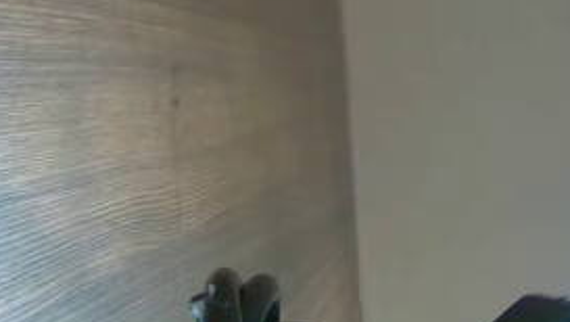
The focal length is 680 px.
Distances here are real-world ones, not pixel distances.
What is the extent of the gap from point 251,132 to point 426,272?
1.341ft

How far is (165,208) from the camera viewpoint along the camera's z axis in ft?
1.351

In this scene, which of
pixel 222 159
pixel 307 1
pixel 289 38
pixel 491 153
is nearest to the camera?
pixel 222 159

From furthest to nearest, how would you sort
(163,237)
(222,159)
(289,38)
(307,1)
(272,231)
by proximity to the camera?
1. (307,1)
2. (289,38)
3. (272,231)
4. (222,159)
5. (163,237)

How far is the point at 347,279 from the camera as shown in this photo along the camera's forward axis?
2.752 ft

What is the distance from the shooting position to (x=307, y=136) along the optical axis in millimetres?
693

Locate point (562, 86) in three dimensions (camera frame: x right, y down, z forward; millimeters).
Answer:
(310, -84, 786)

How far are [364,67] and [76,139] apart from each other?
56.7 cm

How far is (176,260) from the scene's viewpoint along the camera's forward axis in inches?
16.73

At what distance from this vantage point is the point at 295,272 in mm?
645

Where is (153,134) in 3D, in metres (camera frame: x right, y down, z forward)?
(-0.079, -0.016, 0.399)

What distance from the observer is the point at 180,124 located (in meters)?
0.435

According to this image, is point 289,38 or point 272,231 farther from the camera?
point 289,38

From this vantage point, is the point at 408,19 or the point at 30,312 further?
the point at 408,19

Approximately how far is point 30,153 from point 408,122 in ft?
1.993

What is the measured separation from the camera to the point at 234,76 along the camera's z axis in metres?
0.520

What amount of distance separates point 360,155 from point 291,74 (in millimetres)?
247

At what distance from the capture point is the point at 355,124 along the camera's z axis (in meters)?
0.861

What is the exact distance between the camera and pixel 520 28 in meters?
0.789

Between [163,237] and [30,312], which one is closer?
[30,312]

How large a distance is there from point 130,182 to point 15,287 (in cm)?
10.4

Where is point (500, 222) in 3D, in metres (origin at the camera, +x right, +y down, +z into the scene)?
(0.253, 0.073, 0.829)

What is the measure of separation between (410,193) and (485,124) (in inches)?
4.80
